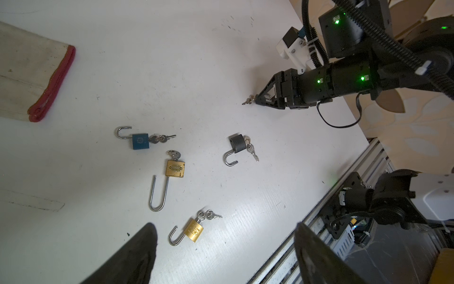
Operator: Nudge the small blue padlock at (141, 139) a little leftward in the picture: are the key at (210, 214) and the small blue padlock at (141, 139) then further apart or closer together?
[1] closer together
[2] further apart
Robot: 2
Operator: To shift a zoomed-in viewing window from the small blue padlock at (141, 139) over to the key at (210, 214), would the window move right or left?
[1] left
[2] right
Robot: 2
